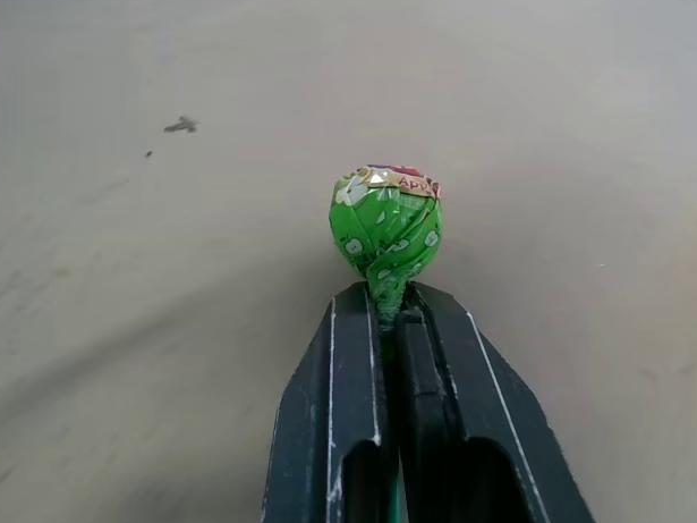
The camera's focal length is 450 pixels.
Question: i need the depth for the spot at pixel (159, 412)
Give it in meters. Return JSON.
Answer: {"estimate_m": 0.085}

Question: Measure the straight-line distance from the lollipop at (387, 233) to the spot at pixel (628, 343). Give it in meters. Return JSON.
Answer: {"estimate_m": 0.061}

Question: Camera distance of the spot at pixel (628, 432) (meters)? Return JSON.
Answer: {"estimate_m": 0.087}

Question: depth of the lollipop at (387, 233)
Give it in meters. Return JSON.
Answer: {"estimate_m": 0.086}

Question: What distance is the spot at pixel (508, 343) from the camera at (meters)? Return JSON.
Answer: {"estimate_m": 0.094}

Question: From where this photo was taken, how far away is the spot at pixel (84, 279) (meters)? Return JSON.
Answer: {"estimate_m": 0.101}

